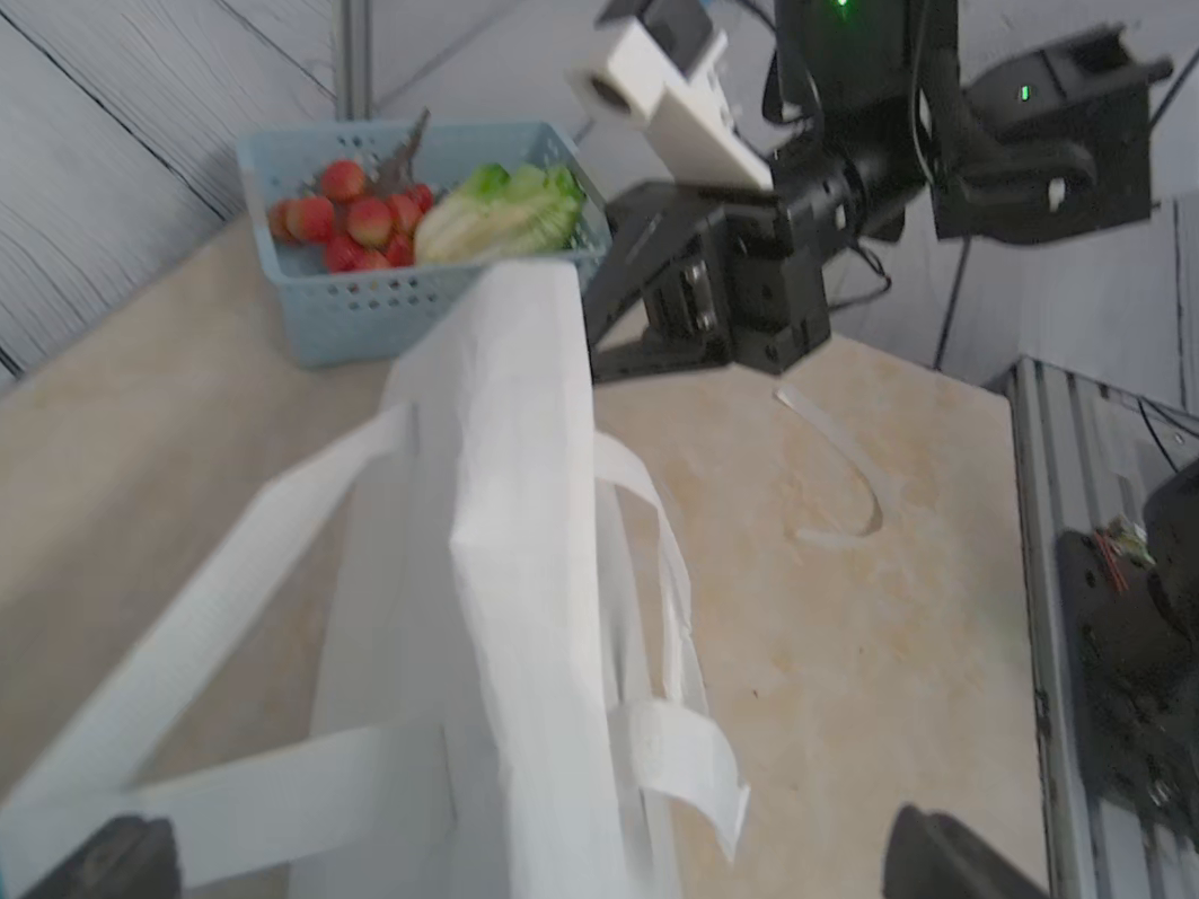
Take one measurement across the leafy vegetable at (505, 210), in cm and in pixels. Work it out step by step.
Real size ≈ 13.4 cm
Edge pixels: (424, 216), (582, 205)
Size in the image = √((582 − 424)² + (216 − 205)²) = 158 px
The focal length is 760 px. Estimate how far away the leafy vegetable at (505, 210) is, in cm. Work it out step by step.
Depth = focal length × real size ÷ size in the image = 760 × 13.4 ÷ 158 = 64.5 cm
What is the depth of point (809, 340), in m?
0.317
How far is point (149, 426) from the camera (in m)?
0.500
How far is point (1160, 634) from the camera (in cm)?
44.5
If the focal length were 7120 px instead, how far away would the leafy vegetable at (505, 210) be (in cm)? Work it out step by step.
Depth = focal length × real size ÷ size in the image = 7120 × 13.4 ÷ 158 = 603.8 cm
